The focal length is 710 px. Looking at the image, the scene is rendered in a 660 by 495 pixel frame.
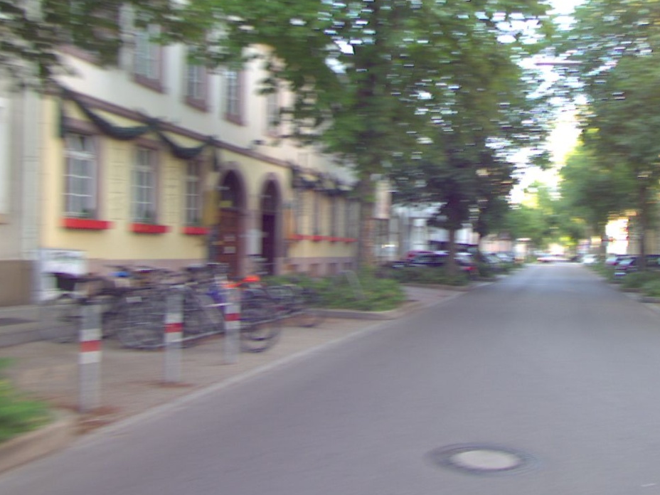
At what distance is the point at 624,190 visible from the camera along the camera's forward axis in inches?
1589

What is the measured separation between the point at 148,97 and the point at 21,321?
827 centimetres

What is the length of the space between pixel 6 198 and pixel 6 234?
2.15 feet

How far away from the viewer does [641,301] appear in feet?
75.7

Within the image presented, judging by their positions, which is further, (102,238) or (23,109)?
(102,238)

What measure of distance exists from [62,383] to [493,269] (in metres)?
36.9

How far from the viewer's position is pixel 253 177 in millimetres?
24476

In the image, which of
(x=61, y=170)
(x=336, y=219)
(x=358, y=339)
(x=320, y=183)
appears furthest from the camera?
(x=336, y=219)

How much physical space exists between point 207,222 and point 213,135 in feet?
8.20

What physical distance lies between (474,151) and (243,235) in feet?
35.3

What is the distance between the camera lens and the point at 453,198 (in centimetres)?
2888

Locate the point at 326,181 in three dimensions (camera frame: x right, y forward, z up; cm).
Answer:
(-14, 3055, 275)

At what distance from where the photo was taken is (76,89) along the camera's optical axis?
622 inches

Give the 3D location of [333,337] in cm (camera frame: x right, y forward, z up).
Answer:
(7, 1216, -149)

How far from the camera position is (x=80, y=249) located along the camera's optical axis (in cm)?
1548

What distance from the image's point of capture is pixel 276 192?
88.6ft

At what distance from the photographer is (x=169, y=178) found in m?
19.4

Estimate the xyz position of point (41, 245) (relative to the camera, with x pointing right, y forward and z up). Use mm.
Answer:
(-5726, 14584, 40)

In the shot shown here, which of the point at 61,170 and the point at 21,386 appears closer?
the point at 21,386

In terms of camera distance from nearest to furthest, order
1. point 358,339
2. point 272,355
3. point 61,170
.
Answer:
point 272,355 < point 358,339 < point 61,170

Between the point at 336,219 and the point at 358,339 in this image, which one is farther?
the point at 336,219

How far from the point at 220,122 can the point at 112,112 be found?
5.50 m

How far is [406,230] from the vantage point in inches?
1878
